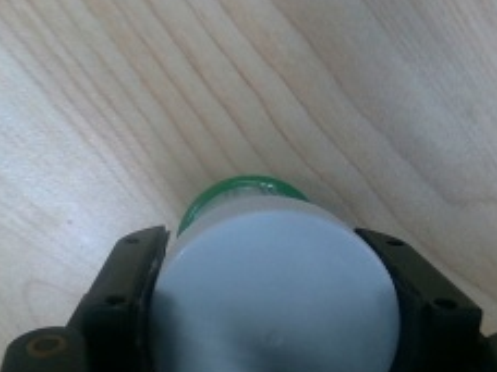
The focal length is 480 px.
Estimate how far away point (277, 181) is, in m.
0.143
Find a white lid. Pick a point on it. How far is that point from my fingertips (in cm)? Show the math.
Where the fingertips would meet: at (248, 273), depth: about 11.2 cm
White lid: at (273, 307), depth: about 7.7 cm
Forward = object depth - fingertip depth = 7.7 - 11.2 = -3.5 cm
Right of the fingertips: about 0.1 cm
Down from the fingertips: about 0.4 cm
Total distance = sqrt(forward^2 + right^2 + down^2) = sqrt((-3.5)^2 + 0.1^2 + 0.4^2) = 3.5 cm
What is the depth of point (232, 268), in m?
0.077
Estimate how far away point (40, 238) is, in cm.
14.6
